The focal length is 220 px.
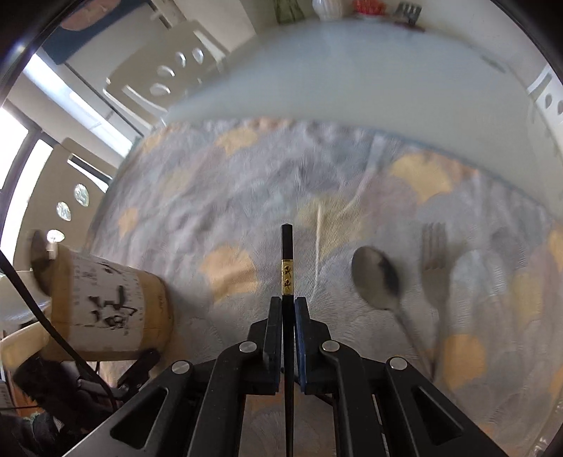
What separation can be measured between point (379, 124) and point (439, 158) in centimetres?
7.3

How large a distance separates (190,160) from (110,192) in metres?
0.206

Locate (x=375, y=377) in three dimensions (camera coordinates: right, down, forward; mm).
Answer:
(32, 45, 61)

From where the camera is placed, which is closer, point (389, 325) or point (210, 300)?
point (389, 325)

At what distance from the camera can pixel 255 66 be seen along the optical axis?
30.3cm

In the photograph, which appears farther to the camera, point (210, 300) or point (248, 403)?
point (210, 300)

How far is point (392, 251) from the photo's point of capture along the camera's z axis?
0.143m

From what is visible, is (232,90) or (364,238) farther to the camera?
(232,90)

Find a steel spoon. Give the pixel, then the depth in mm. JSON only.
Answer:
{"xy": [377, 278], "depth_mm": 141}

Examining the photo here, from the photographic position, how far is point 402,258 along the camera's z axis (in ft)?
0.457

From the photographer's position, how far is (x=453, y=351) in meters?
0.107

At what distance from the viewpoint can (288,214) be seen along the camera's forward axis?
0.174 m

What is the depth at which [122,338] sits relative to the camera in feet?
0.401

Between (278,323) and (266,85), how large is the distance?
1.082 ft

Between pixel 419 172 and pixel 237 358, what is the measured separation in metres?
0.186

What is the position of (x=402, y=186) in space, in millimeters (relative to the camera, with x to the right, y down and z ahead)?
(97, -51, 152)

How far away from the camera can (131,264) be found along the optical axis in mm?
217

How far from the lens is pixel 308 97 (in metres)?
0.223
